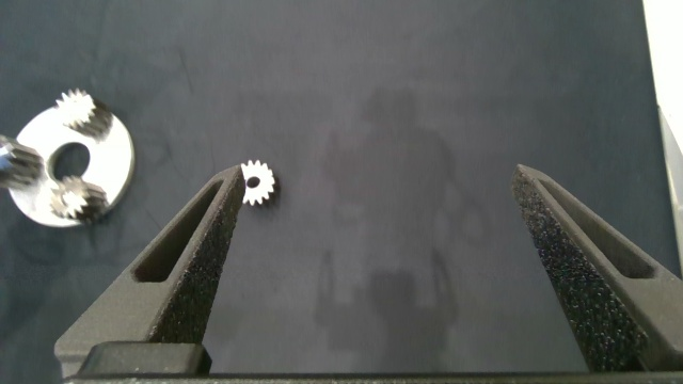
* **width across the silvery toothed metal gear at (83, 111) (meters):** 0.037
* **the silvery toothed metal gear at (83, 111) range from camera (meters):** 0.354
